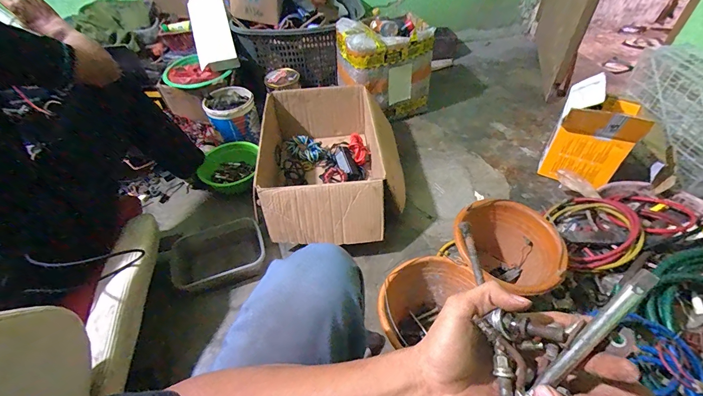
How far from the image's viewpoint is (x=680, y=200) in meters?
0.966

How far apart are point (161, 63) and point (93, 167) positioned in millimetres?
537

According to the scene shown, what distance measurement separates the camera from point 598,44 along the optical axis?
6.052 feet

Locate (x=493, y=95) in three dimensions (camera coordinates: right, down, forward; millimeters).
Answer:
(626, -452, 1467)

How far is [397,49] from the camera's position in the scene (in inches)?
45.28

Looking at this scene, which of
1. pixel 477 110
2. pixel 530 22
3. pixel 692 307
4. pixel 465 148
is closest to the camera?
pixel 692 307

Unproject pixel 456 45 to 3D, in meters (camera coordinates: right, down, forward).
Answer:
(0.560, -0.813, 1.784)

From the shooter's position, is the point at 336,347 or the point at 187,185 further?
the point at 187,185

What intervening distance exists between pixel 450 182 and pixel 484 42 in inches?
42.66

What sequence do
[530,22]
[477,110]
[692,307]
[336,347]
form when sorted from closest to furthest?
[336,347], [692,307], [477,110], [530,22]

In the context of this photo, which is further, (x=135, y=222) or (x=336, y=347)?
(x=135, y=222)

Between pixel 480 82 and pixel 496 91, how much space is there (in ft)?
0.321

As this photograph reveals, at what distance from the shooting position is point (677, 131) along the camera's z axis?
0.998 metres

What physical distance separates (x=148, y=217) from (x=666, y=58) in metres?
1.635

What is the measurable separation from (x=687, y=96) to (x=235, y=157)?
1392 mm

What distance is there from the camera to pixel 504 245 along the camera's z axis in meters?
0.894

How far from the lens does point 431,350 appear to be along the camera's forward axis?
275 millimetres

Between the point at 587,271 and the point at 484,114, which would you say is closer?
the point at 587,271

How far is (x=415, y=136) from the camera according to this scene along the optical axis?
1.350 meters

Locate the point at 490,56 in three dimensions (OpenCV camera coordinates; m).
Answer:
(0.756, -0.766, 1.814)

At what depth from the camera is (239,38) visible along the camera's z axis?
1262mm

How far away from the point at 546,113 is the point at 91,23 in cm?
177.2

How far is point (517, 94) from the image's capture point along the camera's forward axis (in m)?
1.456
